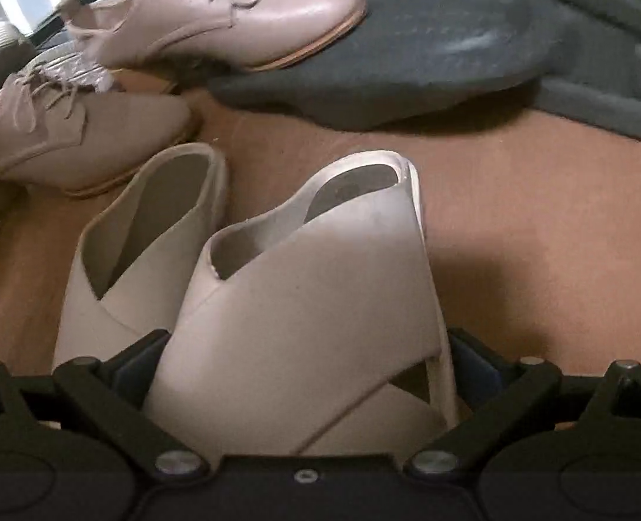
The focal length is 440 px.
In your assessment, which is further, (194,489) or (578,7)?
(578,7)

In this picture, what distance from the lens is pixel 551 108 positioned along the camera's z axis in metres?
0.275

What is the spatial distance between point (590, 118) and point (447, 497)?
30.8 cm

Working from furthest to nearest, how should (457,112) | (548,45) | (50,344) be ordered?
(457,112)
(50,344)
(548,45)

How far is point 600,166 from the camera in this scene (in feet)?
0.812

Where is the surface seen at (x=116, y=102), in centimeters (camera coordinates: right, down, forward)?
(-15.7, -12.0, 29.6)

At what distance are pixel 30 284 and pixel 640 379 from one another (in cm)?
33.4

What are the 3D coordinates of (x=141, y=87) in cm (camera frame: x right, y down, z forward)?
(-16.1, -15.5, 35.1)

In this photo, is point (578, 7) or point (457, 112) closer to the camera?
point (578, 7)

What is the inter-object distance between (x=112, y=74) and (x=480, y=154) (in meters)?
0.312

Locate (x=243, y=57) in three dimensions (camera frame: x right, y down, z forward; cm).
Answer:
(-5.5, -14.5, 28.8)

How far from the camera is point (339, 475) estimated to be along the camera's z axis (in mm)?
56

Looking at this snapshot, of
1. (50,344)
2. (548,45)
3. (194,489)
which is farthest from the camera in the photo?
(50,344)

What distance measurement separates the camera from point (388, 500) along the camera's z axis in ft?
0.167

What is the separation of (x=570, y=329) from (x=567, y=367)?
0.021m

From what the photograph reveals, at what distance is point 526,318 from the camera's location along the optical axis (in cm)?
20.1

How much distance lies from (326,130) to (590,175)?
186mm

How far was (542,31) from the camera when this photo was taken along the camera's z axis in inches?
7.63

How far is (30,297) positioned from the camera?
0.257 meters

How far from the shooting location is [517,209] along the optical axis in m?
0.239

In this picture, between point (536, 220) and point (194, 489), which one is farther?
point (536, 220)

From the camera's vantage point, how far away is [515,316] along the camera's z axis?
203 millimetres

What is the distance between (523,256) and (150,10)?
292 millimetres
